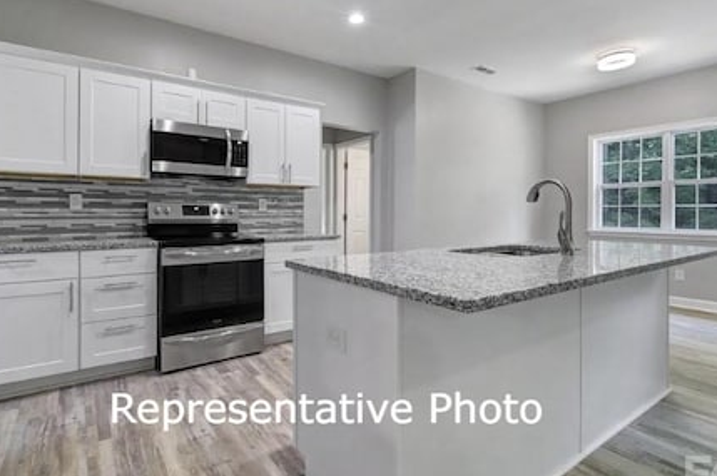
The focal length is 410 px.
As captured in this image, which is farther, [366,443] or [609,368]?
[609,368]

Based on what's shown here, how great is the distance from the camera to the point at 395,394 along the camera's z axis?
1.21 meters

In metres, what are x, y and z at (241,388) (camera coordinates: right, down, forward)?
(-0.74, 0.93, 2.57)

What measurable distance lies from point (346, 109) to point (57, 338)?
10.9 ft

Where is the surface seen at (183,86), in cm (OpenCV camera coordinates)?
(-135, -117, 301)

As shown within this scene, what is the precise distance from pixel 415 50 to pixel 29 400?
4.06 meters

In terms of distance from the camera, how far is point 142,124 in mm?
2838

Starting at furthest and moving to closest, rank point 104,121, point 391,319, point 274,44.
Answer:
point 274,44
point 104,121
point 391,319

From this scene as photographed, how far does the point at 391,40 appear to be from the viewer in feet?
12.2

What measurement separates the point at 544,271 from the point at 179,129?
2.62 metres

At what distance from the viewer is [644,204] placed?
5.30 metres

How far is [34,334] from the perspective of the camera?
232 centimetres

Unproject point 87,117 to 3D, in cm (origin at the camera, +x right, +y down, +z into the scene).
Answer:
(-183, -81, 261)

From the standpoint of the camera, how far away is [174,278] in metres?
2.75

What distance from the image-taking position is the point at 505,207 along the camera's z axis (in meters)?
5.68

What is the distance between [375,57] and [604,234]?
3709 millimetres

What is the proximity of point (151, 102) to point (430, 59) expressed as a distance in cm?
275

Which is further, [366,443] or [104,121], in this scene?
[104,121]

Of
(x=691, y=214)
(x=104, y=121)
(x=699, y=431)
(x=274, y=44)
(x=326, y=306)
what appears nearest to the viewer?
(x=326, y=306)

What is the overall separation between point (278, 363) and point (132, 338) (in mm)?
1002

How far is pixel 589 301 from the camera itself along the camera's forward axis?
1.90 meters

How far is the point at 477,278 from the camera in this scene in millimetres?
1305

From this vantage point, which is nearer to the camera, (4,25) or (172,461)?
(172,461)
